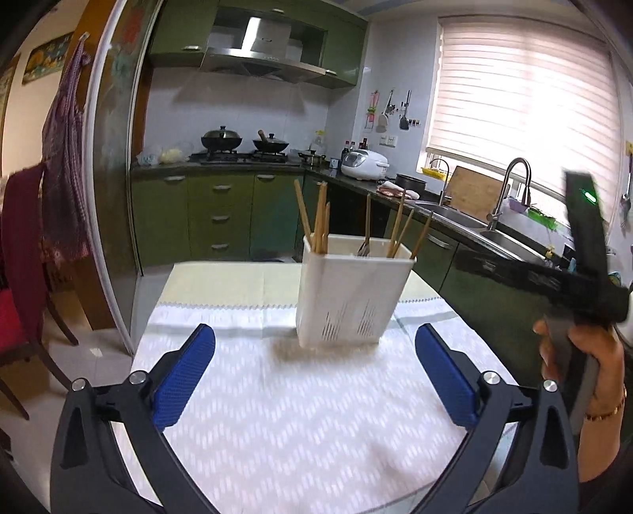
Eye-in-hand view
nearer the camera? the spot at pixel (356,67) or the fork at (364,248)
Should be the fork at (364,248).
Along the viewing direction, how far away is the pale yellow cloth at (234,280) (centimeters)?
Its depth is about 47.0 cm.
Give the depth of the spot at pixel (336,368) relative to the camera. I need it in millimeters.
It's about 316 mm away.
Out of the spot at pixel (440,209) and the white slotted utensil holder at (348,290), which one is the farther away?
The farther one is the spot at pixel (440,209).
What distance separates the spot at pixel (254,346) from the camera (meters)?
Close to 0.330 m.
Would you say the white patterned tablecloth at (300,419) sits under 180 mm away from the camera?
No.
